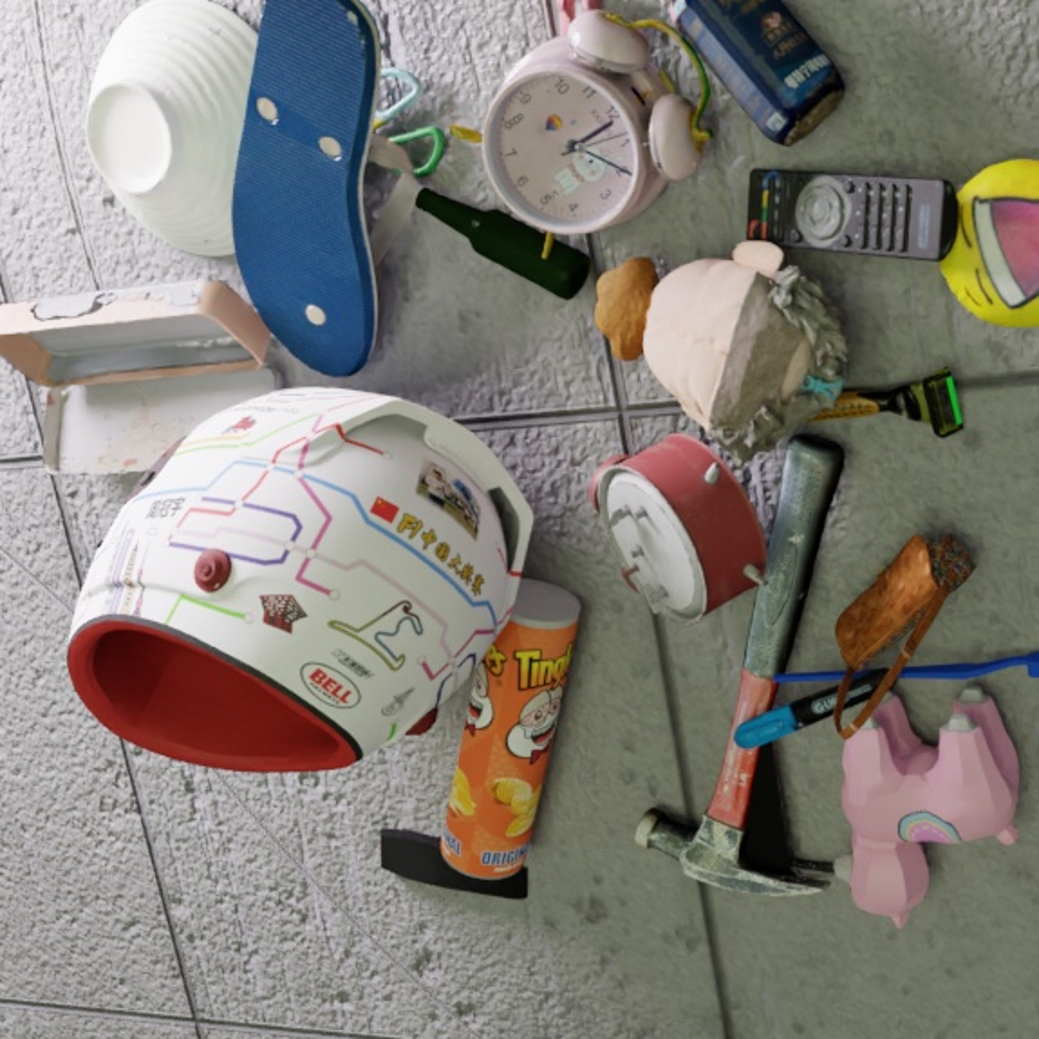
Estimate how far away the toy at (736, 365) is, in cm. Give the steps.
Edges: (626, 260), (796, 430)
Real span across the line of sight ~ 14.5 cm
Span in the image = sqrt((796 - 626)**2 + (430 - 260)**2) = 240 px
Focal length ~ 1660 px
Distance = focal length * real span / span in the image = 1660 * 14.5 / 240 = 100.3 cm
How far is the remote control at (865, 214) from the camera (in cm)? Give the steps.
Edges: (747, 206), (957, 222)
Real span across the line of sight ~ 12.3 cm
Span in the image = sqrt((957 - 747)**2 + (222 - 206)**2) = 211 px
Distance = focal length * real span / span in the image = 1660 * 12.3 / 211 = 96.8 cm
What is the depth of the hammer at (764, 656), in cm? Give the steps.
Edges: (796, 436), (781, 896)
Real span across the line of sight ~ 30.0 cm
Span in the image = sqrt((796 - 781)**2 + (896 - 436)**2) = 460 px
Distance = focal length * real span / span in the image = 1660 * 30.0 / 460 = 108.3 cm
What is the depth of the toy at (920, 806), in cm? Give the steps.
Edges: (896, 693), (896, 926)
Real span across the line of sight ~ 14.8 cm
Span in the image = 926 - 693 = 233 px
Distance = focal length * real span / span in the image = 1660 * 14.8 / 233 = 105.4 cm
